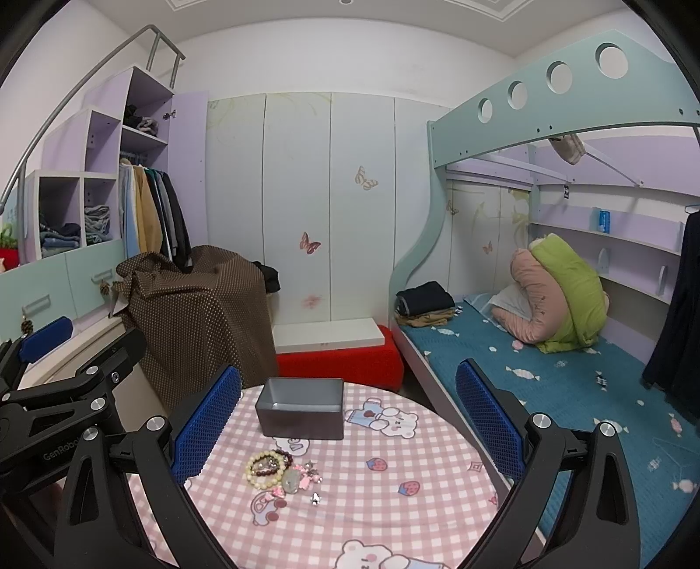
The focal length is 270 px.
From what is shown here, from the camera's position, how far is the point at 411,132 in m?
1.486

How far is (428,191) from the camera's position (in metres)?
1.604

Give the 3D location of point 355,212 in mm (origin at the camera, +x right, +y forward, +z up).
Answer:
(65, 1597, 477)

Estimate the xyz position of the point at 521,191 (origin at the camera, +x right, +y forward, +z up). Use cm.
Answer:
(135.4, 165.0, 76.7)

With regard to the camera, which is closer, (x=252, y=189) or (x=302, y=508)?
(x=302, y=508)

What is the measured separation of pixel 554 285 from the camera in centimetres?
109.1

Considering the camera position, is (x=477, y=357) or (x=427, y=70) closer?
(x=477, y=357)

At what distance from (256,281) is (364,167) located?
3.082 feet

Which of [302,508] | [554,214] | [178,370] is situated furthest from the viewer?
[554,214]

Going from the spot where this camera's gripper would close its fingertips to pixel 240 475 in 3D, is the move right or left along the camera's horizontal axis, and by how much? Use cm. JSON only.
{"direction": "left", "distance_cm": 16.2}

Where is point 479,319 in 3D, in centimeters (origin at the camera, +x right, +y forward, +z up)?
(85.3, 156.1, -17.8)

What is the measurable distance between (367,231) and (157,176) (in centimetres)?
129.1

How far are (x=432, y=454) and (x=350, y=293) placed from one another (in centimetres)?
140.0

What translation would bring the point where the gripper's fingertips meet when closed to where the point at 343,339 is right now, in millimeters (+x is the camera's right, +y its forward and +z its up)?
(-7, 1368, -233)

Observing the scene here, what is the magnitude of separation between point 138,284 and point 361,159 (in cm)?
137.7

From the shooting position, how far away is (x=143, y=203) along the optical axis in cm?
96.0

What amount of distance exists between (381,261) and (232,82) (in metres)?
1.576

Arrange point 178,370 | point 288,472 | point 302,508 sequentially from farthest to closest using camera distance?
point 178,370
point 288,472
point 302,508

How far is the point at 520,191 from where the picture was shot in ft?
5.424

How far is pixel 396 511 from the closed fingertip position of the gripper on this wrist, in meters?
0.300

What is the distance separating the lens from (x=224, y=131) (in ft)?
4.416

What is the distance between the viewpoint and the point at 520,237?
5.740 feet

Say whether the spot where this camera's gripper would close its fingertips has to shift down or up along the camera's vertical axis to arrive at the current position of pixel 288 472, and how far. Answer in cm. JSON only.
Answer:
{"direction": "down", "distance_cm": 23.5}

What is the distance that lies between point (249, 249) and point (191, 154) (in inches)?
28.44

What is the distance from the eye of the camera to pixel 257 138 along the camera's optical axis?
1395mm

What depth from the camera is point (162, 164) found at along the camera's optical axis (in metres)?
1.242

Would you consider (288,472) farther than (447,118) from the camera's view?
No
